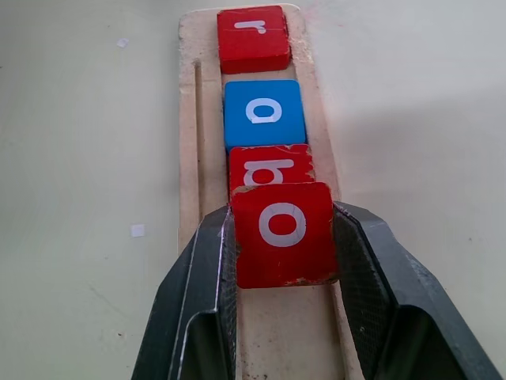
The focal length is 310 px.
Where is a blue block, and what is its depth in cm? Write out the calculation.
Pixel: (264, 114)
Endpoints: (224, 116), (302, 108)
Size in pixels = sqrt((302 - 224)^2 + (116 - 108)^2) = 78 px
Real size ≈ 3.2 cm
Depth = focal length * real size / size in pixels = 310 * 3.2 / 78 = 12.7 cm
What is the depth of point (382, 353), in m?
0.06
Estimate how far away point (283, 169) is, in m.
0.12
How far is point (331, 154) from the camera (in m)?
0.13
